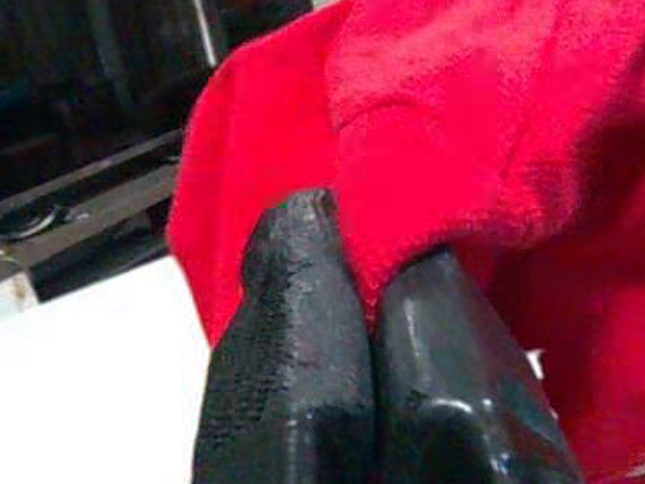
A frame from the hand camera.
3D dist the red cloth located at (452, 151) to the surface at (489, 95): 1.1 cm
dist the surface at (445, 181) to the surface at (391, 281): 1.4 cm
the surface at (468, 9) distance to camera: 10.7 cm
